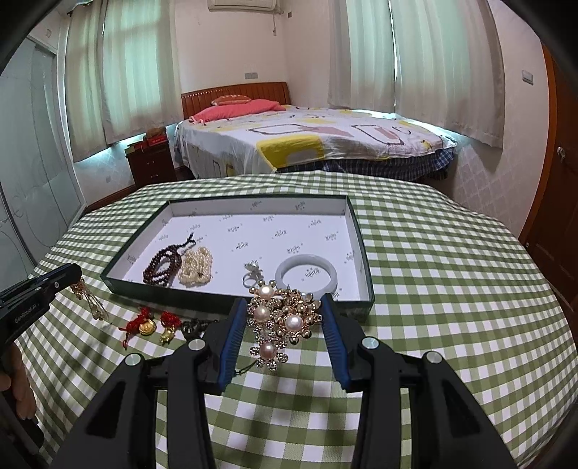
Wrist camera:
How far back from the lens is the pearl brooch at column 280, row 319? 11.6 cm
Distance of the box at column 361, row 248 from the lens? 23.8 cm
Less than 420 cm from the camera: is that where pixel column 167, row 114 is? yes
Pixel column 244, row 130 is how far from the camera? 76.6 cm
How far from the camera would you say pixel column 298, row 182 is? 51.2 cm
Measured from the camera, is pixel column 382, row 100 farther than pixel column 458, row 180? yes
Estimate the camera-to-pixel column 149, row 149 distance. 169.4 cm
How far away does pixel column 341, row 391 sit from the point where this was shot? 14.6 cm
